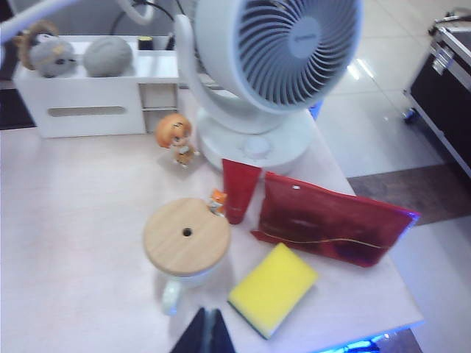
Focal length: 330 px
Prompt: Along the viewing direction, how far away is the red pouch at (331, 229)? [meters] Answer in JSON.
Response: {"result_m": 0.461}

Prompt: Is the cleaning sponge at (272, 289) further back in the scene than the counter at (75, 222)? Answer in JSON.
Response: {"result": false}

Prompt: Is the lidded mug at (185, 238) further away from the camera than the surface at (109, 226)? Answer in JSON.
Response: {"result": false}

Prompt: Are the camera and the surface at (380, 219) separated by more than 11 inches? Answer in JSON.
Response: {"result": true}

